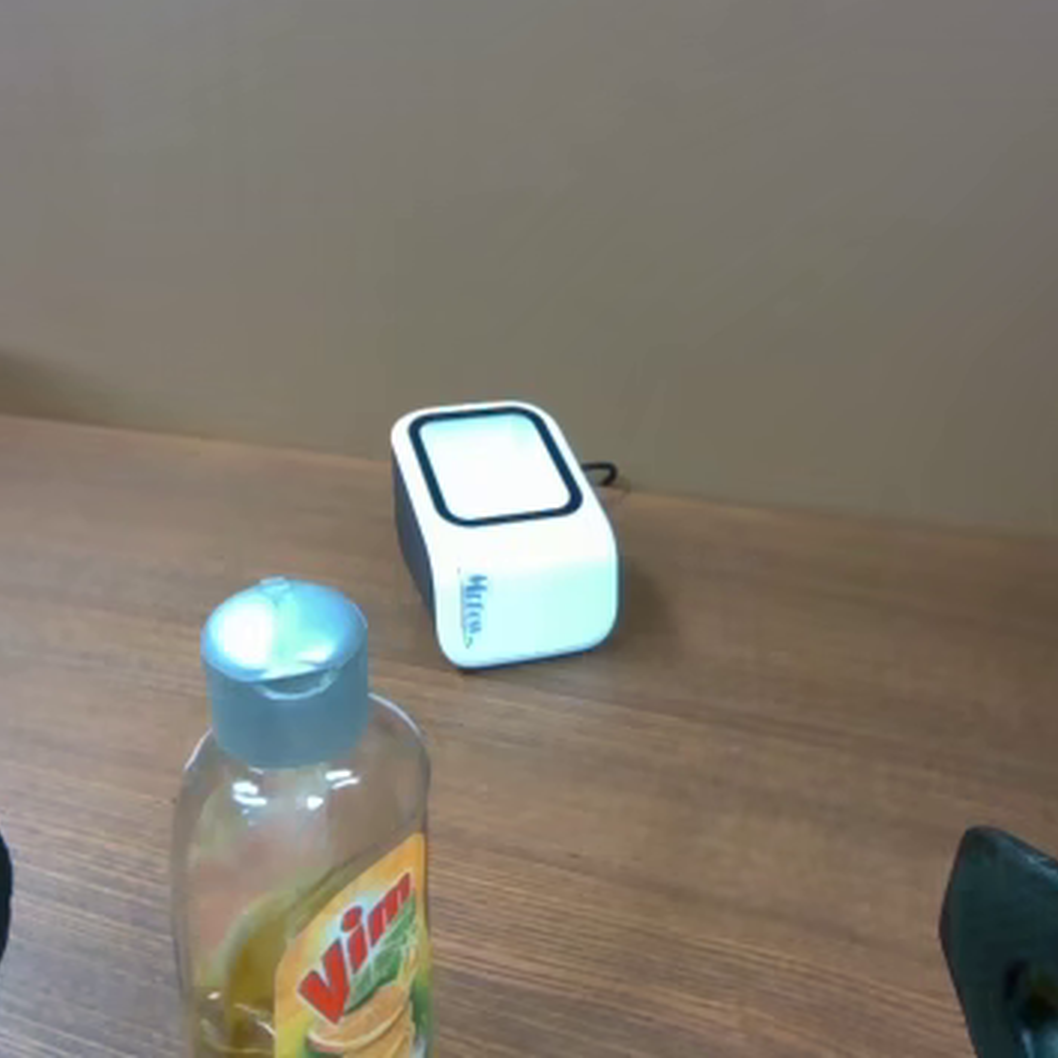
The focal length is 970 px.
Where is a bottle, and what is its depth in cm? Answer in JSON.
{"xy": [297, 865], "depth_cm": 18.6}
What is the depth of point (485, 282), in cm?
60.6
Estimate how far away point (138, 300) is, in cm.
68.3
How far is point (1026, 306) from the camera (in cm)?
52.7
